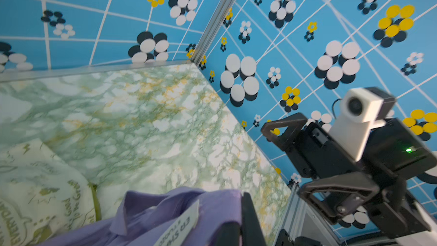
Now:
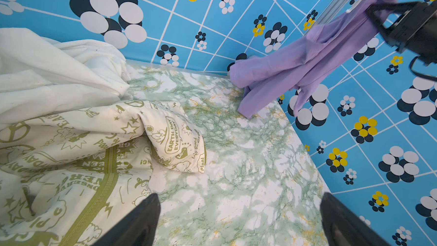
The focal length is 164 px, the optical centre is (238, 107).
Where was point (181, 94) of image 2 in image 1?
[44, 118]
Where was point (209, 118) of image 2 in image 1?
[106, 138]
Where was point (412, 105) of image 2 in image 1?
[325, 71]
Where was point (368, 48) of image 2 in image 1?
[286, 13]
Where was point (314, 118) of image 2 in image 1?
[246, 93]
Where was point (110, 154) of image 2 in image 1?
out of view
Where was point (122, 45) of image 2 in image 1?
out of view
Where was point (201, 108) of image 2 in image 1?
[89, 127]
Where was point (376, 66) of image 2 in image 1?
[295, 33]
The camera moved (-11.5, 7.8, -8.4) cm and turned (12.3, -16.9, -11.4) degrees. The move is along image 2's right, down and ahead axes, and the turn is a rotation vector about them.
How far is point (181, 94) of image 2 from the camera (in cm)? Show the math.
Match in image 1: (44, 118)
Lens distortion: small
Corrected for the turn = (44, 118) rotated by (-12.3, 16.9, 11.4) degrees = (129, 121)
Disparity in x = 129 - 181 = -52 px
Pixels from centre = 129 - 238 = -109 px
Depth = (focal length * move right - pixels from centre * move ahead) / disparity = (164 * (-11.5) - (-109) * (-8.4)) / (-52) = (-1886 - 915.6) / (-52) = -2801.6 / (-52) = 53.9 cm
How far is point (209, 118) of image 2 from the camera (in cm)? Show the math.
Match in image 1: (106, 138)
Lens distortion: small
Corrected for the turn = (106, 138) rotated by (-12.3, 16.9, 11.4) degrees = (162, 148)
Disparity in x = 162 - 209 = -47 px
Pixels from centre = 162 - 238 = -76 px
Depth = (focal length * move right - pixels from centre * move ahead) / disparity = (164 * (-11.5) - (-76) * (-8.4)) / (-47) = (-1886 - 638.4) / (-47) = -2524.4 / (-47) = 53.7 cm
